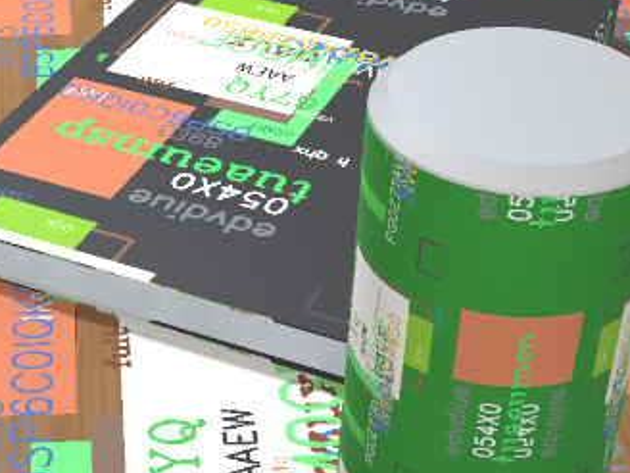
Q1. whether the can seen at (498, 300) is farther from the viewer than pixel (627, 37)
A. No B. Yes
A1. A

Q2. whether pixel (427, 425) is farther from the viewer than the book seen at (219, 141)
A. No B. Yes
A2. A

Q3. whether pixel (629, 445) is farther from the viewer than pixel (404, 345)
A. Yes B. No
A3. A

Q4. whether pixel (629, 250) is farther from the viewer than pixel (37, 135)
A. No B. Yes
A4. A

Q5. Tell me how far into the scene pixel (18, 195) sits, measured from the camera.
A. 0.272 m B. 0.518 m
A5. B

Q6. How far does pixel (627, 37) sit from pixel (18, 195)?
A. 0.253 m B. 0.479 m
A6. A

